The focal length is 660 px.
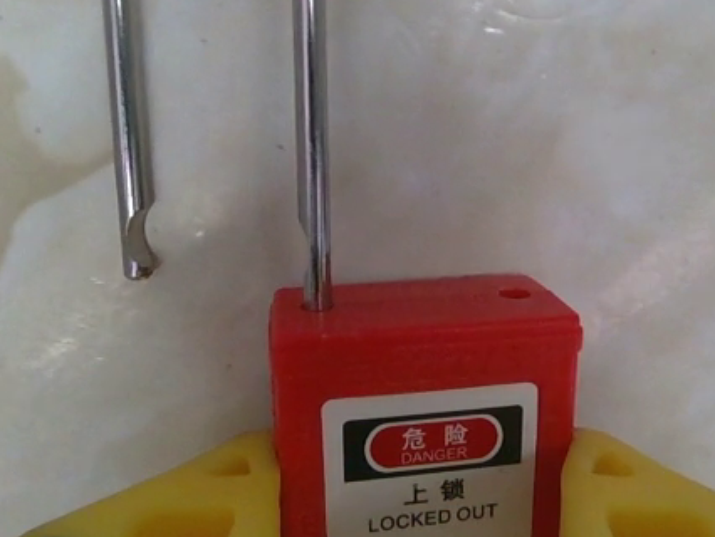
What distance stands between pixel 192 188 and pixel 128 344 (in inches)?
0.98

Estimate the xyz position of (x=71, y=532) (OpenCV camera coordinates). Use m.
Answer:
(-0.028, 0.026, 0.069)

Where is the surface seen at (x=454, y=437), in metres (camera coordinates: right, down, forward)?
(0.012, 0.021, 0.082)

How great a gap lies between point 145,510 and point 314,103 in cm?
5.4

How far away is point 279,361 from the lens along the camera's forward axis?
0.255ft

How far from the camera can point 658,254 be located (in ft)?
0.327

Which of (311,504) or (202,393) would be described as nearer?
(311,504)

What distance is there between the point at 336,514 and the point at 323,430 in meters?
0.011

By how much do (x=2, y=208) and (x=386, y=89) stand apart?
5.5 cm

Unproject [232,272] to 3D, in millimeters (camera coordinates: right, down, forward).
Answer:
(-18, 1, 97)

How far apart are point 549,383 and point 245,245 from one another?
4.6 centimetres

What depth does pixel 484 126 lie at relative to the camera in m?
0.093

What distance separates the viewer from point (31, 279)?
0.315 ft

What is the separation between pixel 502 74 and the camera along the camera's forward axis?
0.091 meters

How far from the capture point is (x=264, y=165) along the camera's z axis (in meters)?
0.093

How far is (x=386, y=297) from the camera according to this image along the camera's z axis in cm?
9.0

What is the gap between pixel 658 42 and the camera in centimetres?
9.1

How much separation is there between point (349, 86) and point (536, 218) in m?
0.034

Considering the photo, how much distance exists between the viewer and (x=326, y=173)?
0.302 ft
